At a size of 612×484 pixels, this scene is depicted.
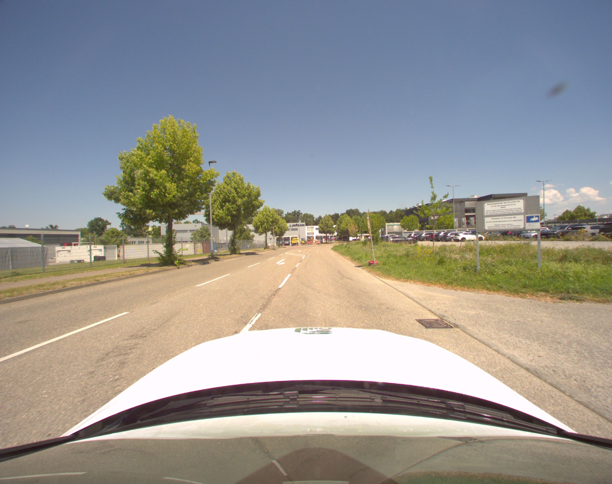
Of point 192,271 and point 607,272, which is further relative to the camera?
point 192,271

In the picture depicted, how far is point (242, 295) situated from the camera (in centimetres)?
640

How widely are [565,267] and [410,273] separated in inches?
159

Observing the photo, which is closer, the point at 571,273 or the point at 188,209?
the point at 571,273

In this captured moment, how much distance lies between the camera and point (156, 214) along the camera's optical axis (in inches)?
468

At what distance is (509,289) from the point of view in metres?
5.95

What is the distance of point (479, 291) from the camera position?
617cm

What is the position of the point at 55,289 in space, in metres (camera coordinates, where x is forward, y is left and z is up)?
(7.07, 7.87, -1.50)

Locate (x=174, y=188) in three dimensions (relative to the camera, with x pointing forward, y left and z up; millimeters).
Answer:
(12400, 7333, 2768)

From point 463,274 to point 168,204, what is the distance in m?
14.7

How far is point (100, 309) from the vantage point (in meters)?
5.27

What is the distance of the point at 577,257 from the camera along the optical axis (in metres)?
6.79

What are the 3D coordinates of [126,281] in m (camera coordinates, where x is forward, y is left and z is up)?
(9.31, 7.47, -1.62)

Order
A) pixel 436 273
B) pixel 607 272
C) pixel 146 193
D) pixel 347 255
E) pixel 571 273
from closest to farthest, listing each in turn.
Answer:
pixel 607 272, pixel 571 273, pixel 436 273, pixel 146 193, pixel 347 255

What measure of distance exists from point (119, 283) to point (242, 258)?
12461 mm

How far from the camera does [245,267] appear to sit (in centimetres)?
1418

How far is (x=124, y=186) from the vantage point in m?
12.8

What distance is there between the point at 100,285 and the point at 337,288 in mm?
8635

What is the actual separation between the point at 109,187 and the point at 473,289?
1723 cm

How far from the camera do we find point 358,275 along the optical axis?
33.0 feet

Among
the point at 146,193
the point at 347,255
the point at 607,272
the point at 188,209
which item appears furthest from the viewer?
the point at 347,255

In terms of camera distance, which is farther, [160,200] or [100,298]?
[160,200]

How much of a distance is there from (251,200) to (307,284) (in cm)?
1863
